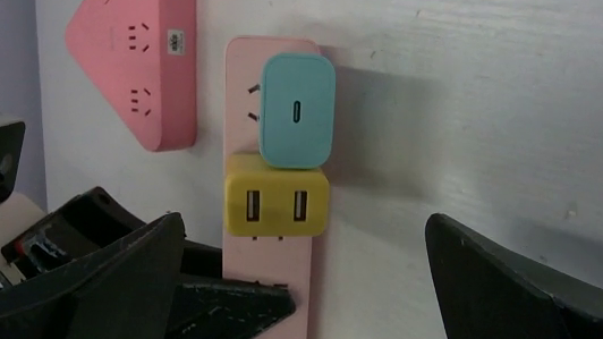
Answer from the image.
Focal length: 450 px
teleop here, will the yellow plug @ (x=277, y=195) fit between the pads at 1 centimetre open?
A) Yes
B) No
B
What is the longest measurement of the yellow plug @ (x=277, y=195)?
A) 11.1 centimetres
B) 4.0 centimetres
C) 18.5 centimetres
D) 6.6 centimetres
B
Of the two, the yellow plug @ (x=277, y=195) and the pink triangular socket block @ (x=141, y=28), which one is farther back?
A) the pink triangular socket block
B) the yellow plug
A
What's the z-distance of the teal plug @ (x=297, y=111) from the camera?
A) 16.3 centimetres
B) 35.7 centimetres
A
